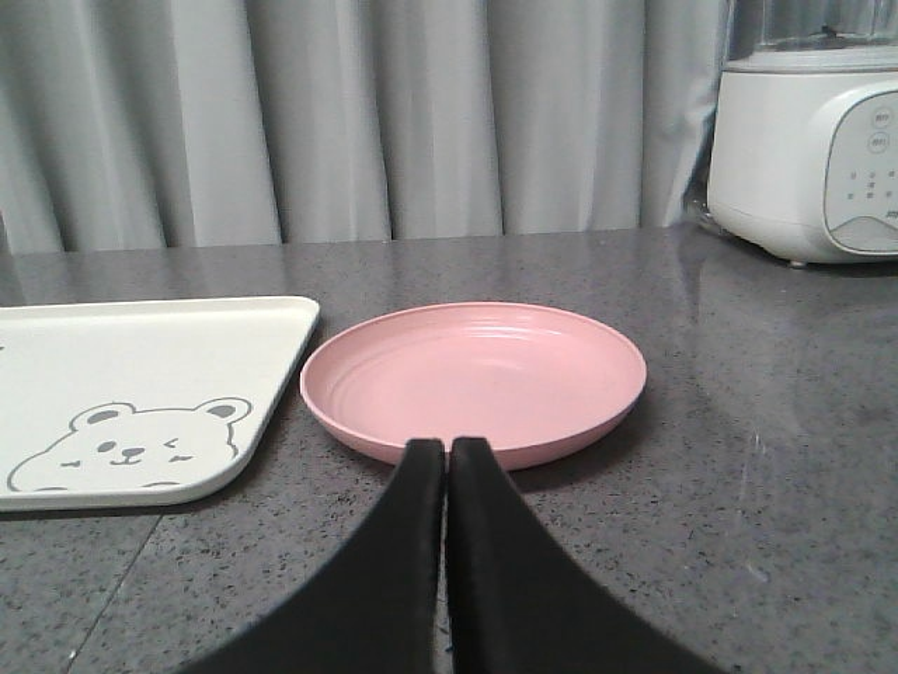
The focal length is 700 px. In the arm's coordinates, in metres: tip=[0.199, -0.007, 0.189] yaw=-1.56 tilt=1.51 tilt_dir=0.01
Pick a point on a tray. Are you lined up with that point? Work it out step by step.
Tray: at (138, 403)
Where the gripper would land if lowered straight down: below the picture
Gap right in the picture ≈ -0.194 m
Gap up in the picture ≈ 0.273 m
Picture right, in the arm's axes = (cos(yaw), sin(yaw)) = (cos(-1.56), sin(-1.56)) = (0.011, -1.000)
Picture up, in the arm's axes = (-sin(yaw), cos(yaw)) = (1.000, 0.011)
Move = gap right · picture right + gap up · picture up = -0.194 · (0.011, -1.000) + 0.273 · (1.000, 0.011) = (0.271, 0.197) m
Target = tip + move = (0.199, -0.007) + (0.271, 0.197) = (0.470, 0.190) m
Distance to move = √(0.271² + 0.197²) = 0.335 m
Lined up (within 0.02 m)? 0.335 ≥ 0.02, so no
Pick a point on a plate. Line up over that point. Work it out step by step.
Plate: at (528, 378)
Where the gripper would land if lowered straight down: below the picture
Gap right in the picture ≈ 0.046 m
Gap up in the picture ≈ 0.280 m
Picture right, in the arm's axes = (cos(yaw), sin(yaw)) = (cos(-1.56), sin(-1.56)) = (0.011, -1.000)
Picture up, in the arm's axes = (-sin(yaw), cos(yaw)) = (1.000, 0.011)
Move = gap right · picture right + gap up · picture up = 0.046 · (0.011, -1.000) + 0.280 · (1.000, 0.011) = (0.281, -0.043) m
Target = tip + move = (0.199, -0.007) + (0.281, -0.043) = (0.480, -0.050) m
Distance to move = √(0.281² + (-0.043)²) = 0.284 m
Lined up to begin with (within 0.02 m)? 0.284 ≥ 0.02, so no
